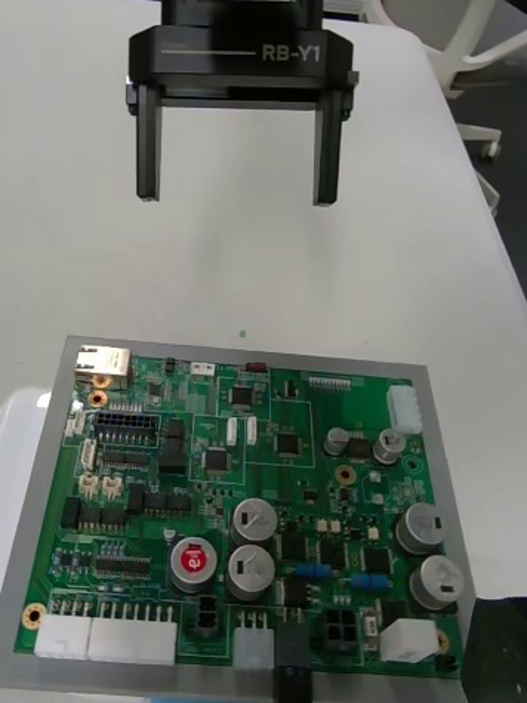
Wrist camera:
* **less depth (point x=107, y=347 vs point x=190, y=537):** point x=190, y=537
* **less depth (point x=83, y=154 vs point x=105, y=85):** point x=83, y=154
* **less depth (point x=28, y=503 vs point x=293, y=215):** point x=28, y=503
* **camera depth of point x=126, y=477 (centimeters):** 25
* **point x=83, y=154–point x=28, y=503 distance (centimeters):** 52
